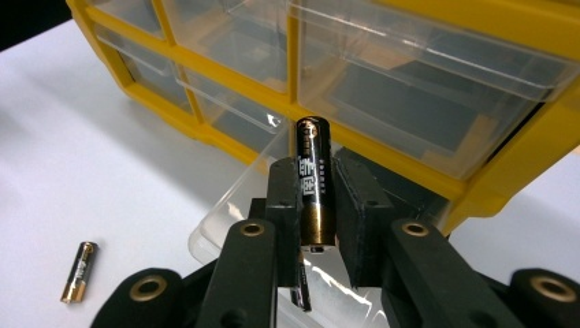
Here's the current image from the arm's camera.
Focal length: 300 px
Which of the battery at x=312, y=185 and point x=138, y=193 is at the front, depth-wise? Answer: The battery at x=312, y=185
